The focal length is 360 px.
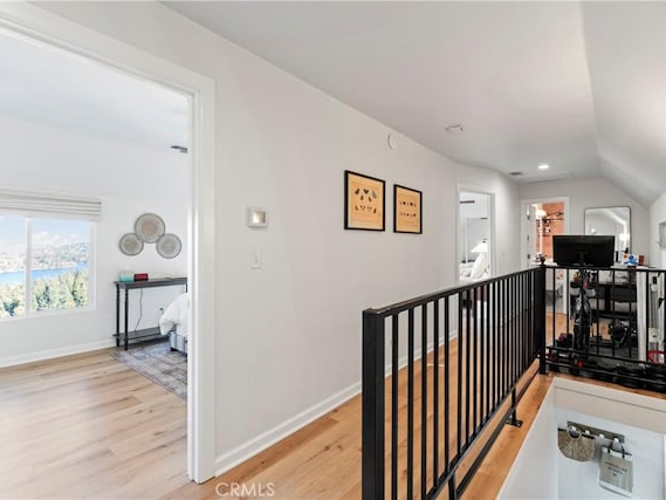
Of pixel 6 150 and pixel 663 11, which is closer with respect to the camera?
pixel 663 11

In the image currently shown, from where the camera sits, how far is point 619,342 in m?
4.47

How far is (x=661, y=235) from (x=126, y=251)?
647cm

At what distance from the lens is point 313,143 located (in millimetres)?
2508

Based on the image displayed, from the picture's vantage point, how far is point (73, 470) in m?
1.98

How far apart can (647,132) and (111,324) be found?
217 inches

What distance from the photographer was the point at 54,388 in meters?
3.13

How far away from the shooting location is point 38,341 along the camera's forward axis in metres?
3.86

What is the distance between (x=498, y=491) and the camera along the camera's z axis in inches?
70.9

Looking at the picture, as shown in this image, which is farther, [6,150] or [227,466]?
[6,150]

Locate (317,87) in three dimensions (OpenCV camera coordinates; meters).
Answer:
(-0.10, -1.14, 2.50)

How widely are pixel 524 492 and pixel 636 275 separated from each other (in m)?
3.45

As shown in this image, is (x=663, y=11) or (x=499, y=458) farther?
(x=499, y=458)

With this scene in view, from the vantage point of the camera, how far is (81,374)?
3.47 m

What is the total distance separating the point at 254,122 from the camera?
6.93ft

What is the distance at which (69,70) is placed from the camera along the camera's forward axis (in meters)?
2.42

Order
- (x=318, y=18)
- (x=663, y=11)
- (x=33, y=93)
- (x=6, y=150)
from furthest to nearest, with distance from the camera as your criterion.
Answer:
(x=6, y=150) > (x=33, y=93) > (x=318, y=18) > (x=663, y=11)

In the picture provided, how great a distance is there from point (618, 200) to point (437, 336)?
5927 mm

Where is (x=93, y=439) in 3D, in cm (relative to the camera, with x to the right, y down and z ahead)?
(-151, 120, 229)

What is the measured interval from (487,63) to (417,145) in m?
1.68

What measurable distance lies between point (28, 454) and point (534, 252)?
7.13 meters

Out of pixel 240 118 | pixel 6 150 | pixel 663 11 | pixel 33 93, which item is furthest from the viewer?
pixel 6 150

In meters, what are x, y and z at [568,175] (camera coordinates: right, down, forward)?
(3.61, -1.15, 5.35)
